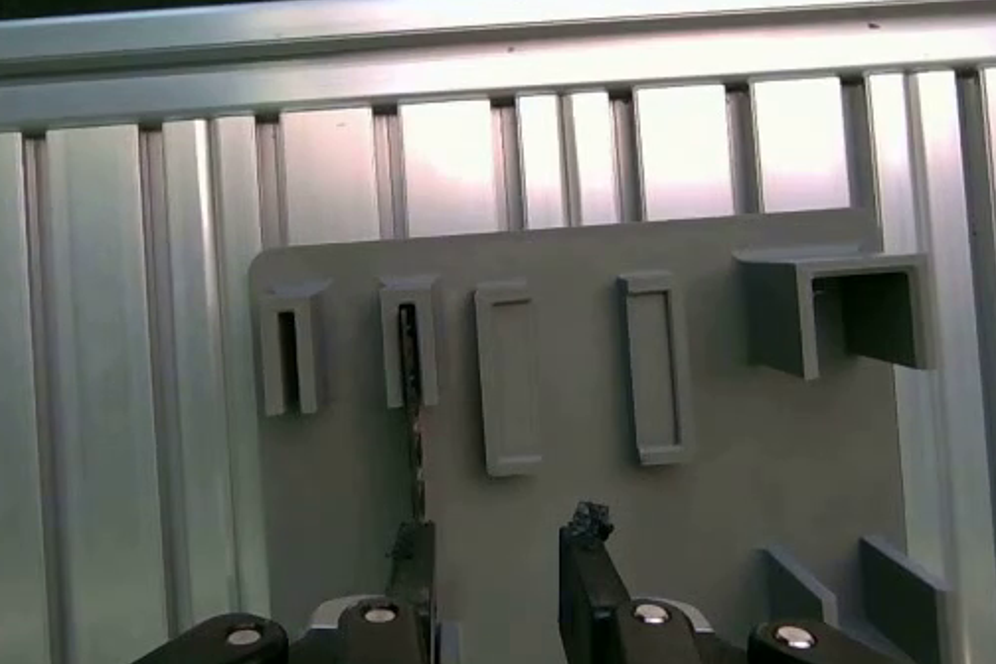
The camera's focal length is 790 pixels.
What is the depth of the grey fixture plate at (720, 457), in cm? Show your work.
Physical size ≈ 20.5 cm
Edge pixels: (266, 474), (895, 431)
Apparent size = √((895 − 266)² + (474 − 431)²) = 630 px
Distance = focal length × physical size ÷ apparent size = 790 × 20.5 ÷ 630 = 25.7 cm
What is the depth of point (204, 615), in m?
0.258
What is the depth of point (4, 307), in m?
0.258
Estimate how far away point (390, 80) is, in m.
0.261
